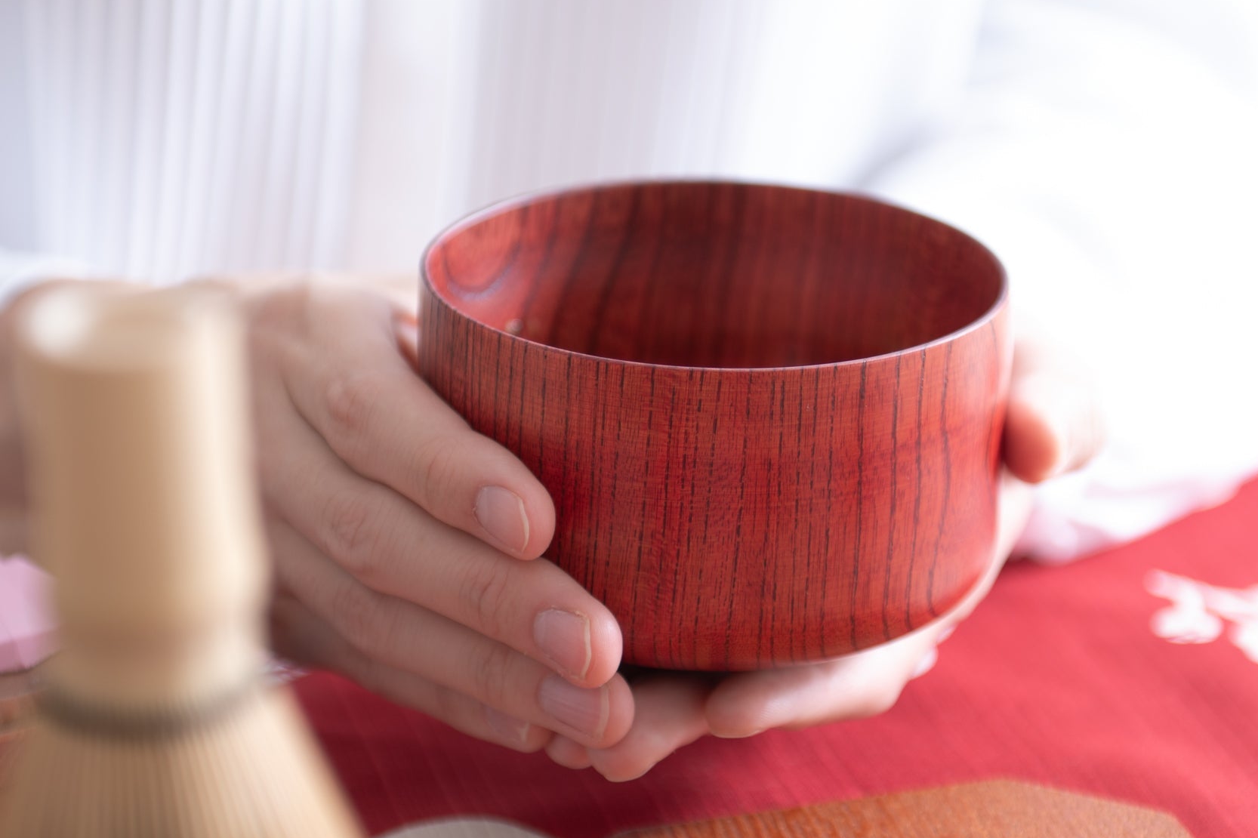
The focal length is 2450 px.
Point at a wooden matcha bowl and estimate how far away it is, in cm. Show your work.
Location: (737, 404)
Endpoints: (424, 263), (995, 522)
Size in the image = √((995 − 424)² + (522 − 263)²) = 627 px
True size ≈ 12.2 cm
Distance from the camera = focal length × true size ÷ size in the image = 2450 × 12.2 ÷ 627 = 47.7 cm
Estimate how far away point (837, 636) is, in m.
0.477
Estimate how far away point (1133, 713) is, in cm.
57.7
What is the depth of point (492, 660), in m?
0.525
